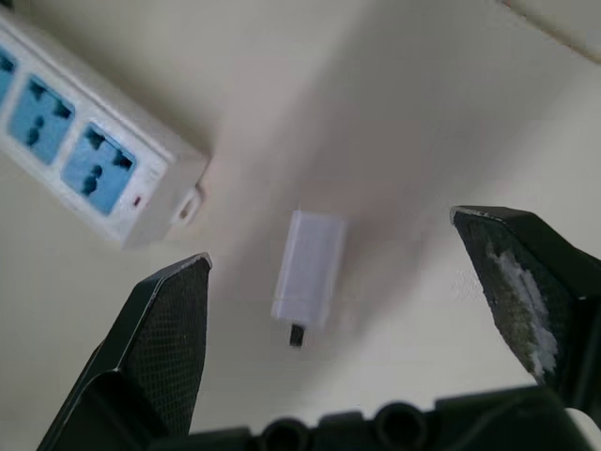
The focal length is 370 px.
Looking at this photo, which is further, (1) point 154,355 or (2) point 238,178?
(2) point 238,178

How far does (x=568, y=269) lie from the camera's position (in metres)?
0.06

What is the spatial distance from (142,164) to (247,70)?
0.233 ft

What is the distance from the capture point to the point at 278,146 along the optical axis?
18.6 centimetres

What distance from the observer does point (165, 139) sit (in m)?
0.18

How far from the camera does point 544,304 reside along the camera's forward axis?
66 mm

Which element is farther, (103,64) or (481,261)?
(103,64)

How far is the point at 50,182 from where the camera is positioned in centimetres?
18.6

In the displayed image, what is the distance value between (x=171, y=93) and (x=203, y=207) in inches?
2.46

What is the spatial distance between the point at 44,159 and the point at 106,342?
0.16 meters

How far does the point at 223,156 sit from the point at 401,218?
9.4 cm

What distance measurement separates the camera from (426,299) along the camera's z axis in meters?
0.17

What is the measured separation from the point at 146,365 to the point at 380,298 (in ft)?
0.41

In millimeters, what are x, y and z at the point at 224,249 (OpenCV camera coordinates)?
(-37, 13, 193)

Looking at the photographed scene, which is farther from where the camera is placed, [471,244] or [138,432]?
[471,244]

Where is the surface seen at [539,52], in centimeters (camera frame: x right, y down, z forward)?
(11.0, -7.8, 16.6)

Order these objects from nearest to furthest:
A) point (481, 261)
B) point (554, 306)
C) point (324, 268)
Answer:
point (554, 306)
point (481, 261)
point (324, 268)

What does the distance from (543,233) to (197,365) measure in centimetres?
7.9

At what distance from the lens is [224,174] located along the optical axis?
0.19m

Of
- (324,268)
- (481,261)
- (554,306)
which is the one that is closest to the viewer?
(554,306)

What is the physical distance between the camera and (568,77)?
6.45 inches

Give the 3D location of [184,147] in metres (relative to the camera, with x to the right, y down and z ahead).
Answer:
(-0.056, -0.039, 0.186)

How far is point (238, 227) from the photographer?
0.626 ft
